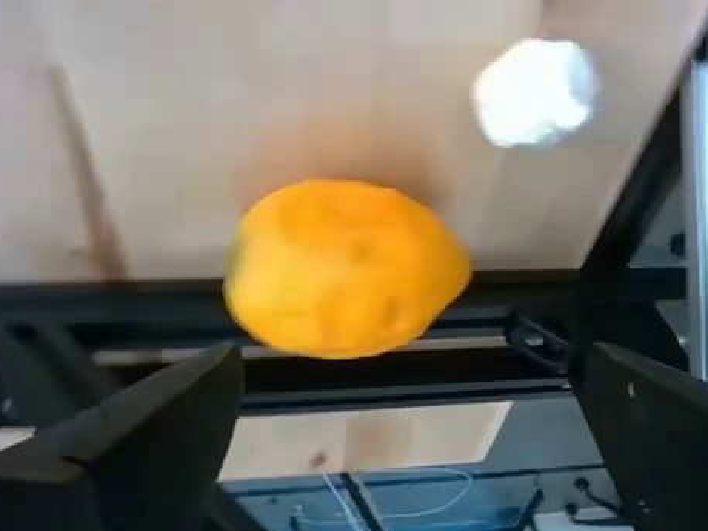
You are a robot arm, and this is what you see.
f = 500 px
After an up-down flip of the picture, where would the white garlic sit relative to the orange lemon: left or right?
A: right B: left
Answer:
A
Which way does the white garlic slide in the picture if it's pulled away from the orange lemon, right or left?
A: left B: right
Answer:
B
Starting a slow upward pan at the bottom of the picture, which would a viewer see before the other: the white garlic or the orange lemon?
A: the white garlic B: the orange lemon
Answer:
B
